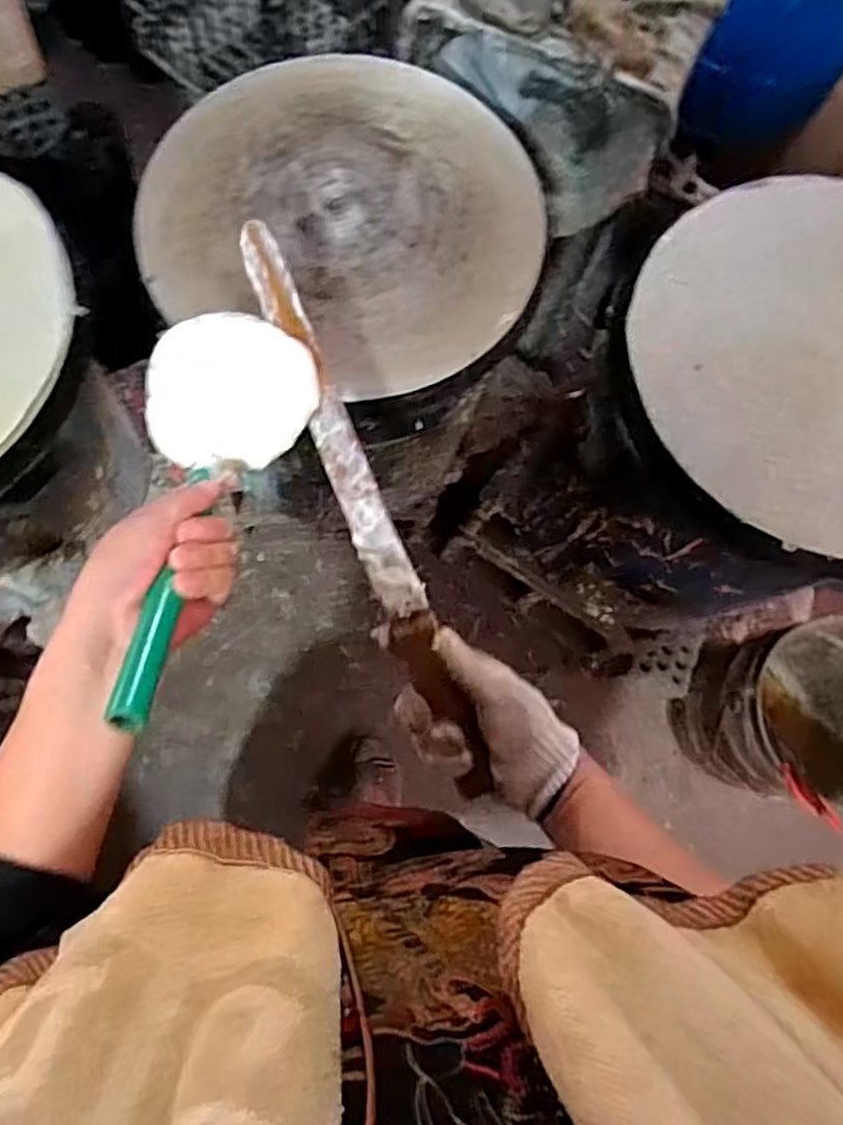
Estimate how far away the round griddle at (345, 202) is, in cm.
70.9
